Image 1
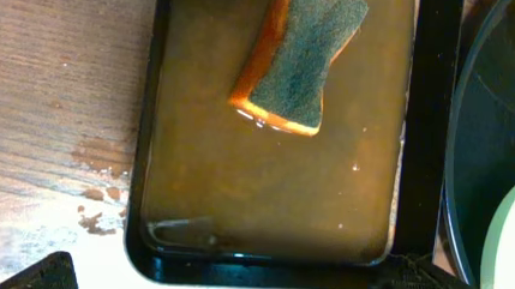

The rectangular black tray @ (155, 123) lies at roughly 0.235 m from the camera.
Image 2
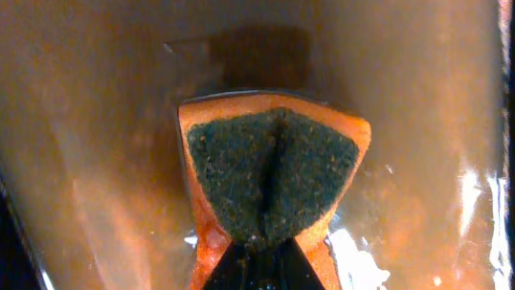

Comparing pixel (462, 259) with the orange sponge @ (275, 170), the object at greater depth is pixel (462, 259).
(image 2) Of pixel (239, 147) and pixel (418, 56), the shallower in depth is pixel (239, 147).
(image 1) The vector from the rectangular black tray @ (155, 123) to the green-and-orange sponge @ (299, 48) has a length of 0.097 m.
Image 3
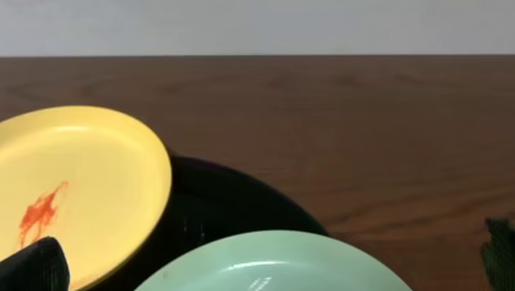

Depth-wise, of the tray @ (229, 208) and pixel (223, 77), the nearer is the tray @ (229, 208).
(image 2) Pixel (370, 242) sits 0.115 m from the camera.
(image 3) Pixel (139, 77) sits 0.572 m from the camera.
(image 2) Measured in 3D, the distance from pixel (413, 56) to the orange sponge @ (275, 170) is 0.061 m.
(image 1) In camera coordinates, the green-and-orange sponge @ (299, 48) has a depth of 0.228 m.
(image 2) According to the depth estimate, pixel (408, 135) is 0.105 m from the camera.
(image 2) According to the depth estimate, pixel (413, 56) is 0.098 m from the camera.
